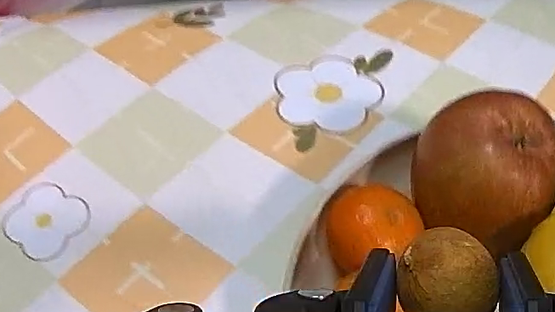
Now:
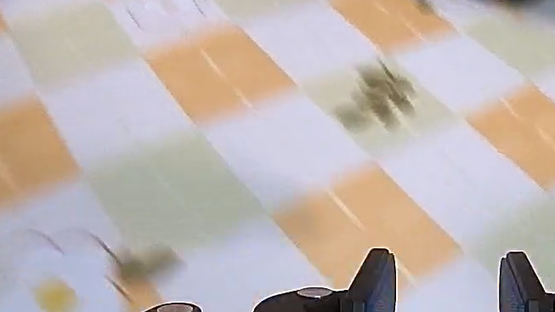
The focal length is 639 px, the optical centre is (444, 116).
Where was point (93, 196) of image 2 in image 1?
out of view
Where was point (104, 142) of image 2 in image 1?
out of view
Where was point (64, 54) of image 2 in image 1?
out of view
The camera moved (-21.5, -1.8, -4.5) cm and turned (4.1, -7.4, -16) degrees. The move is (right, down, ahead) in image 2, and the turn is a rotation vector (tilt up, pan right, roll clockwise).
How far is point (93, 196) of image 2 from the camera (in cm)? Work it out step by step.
In image 1: out of view, so can't triangulate
Depth ≈ 23.0 cm
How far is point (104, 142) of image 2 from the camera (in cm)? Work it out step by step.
In image 1: out of view, so can't triangulate
Depth ≈ 25.0 cm
